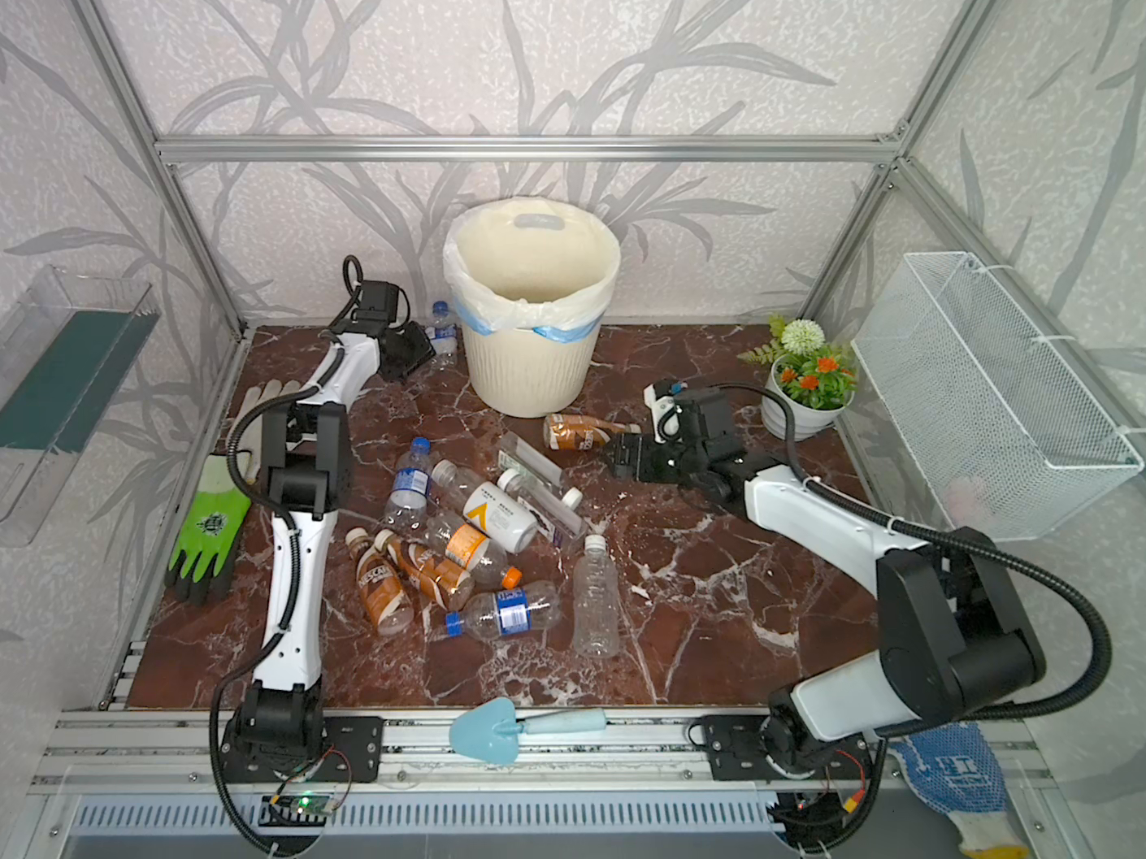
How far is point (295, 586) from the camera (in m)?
0.67
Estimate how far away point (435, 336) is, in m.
1.16
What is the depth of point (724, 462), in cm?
68.3
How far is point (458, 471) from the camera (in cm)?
98.0
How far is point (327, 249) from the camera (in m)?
1.15
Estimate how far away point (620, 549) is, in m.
0.93
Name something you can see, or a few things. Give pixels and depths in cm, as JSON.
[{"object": "brown coffee drink bottle", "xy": [562, 431], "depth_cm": 100.2}, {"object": "white ribbed trash bin", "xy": [531, 297], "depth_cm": 85.7}, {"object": "translucent white bin liner", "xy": [516, 262], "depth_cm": 105.2}, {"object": "empty clear bottle white cap", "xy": [596, 566], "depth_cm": 85.1}, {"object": "brown bottle white cap", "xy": [381, 583], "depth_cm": 83.9}]
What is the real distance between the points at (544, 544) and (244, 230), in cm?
78.3
